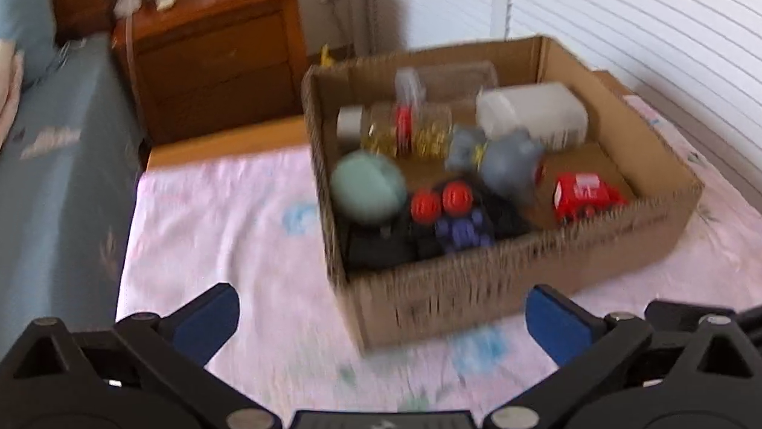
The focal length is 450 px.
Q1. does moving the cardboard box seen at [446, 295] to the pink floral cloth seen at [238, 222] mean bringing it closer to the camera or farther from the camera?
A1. farther

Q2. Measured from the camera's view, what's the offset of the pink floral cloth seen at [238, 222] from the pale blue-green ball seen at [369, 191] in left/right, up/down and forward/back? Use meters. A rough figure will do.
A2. left by 0.11, then down by 0.03, then forward by 0.05

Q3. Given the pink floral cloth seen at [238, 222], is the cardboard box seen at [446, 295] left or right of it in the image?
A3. right

